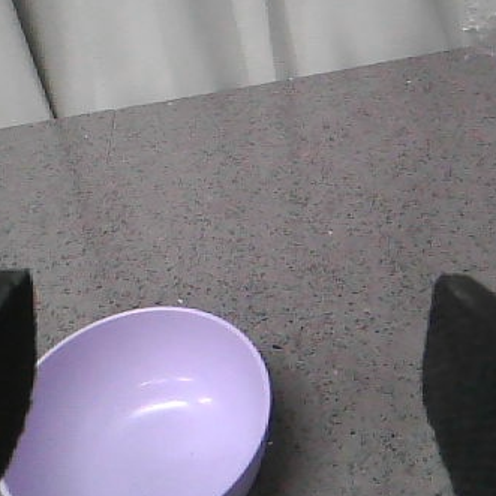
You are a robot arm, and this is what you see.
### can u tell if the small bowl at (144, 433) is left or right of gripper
left

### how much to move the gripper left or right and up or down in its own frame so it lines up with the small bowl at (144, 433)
4.5 centimeters left, then 21.8 centimeters down

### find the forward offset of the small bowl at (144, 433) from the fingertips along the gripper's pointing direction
21.6 centimeters

